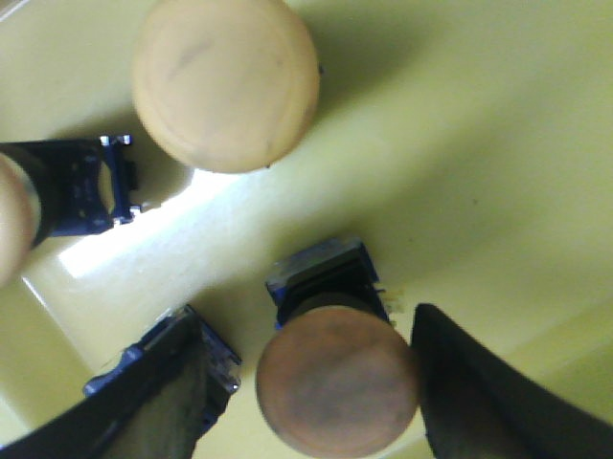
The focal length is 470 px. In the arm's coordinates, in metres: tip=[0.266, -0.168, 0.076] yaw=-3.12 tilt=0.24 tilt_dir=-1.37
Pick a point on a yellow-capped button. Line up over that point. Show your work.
Yellow-capped button: pixel (335, 378)
Where the gripper would land: (315, 347)
Offset right in the picture ~ 0.005 m
Offset up in the picture ~ -0.001 m
Picture right, in the arm's axes = (cos(yaw), sin(yaw)) = (cos(-3.12), sin(-3.12)) = (-1.000, -0.022)
Picture up, in the arm's axes = (-sin(yaw), cos(yaw)) = (0.022, -1.000)
Move = offset right * picture right + offset up * picture up = 0.005 * (-1.000, -0.022) + (-0.001) * (0.022, -1.000) = (-0.005, 0.001) m
New position = tip + move = (0.266, -0.168) + (-0.005, 0.001) = (0.261, -0.167) m
Distance to move = sqrt((-0.005)**2 + 0.001**2) = 0.005 m
Lined up before moving (within 0.02 m)? 0.005 < 0.02, so yes
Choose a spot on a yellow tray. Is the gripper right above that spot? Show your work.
Yellow tray: pixel (498, 143)
Where the gripper would land: (315, 347)
Offset right in the picture ~ 0.064 m
Offset up in the picture ~ 0.050 m
Picture right, in the arm's axes = (cos(yaw), sin(yaw)) = (cos(-3.12), sin(-3.12)) = (-1.000, -0.022)
Picture up, in the arm's axes = (-sin(yaw), cos(yaw)) = (0.022, -1.000)
Move = offset right * picture right + offset up * picture up = 0.064 * (-1.000, -0.022) + 0.050 * (0.022, -1.000) = (-0.063, -0.051) m
New position = tip + move = (0.266, -0.168) + (-0.063, -0.051) = (0.203, -0.219) m
Distance to move = sqrt((-0.063)**2 + (-0.051)**2) = 0.081 m
Lined up (within 0.02 m)? 0.081 >= 0.02, so no
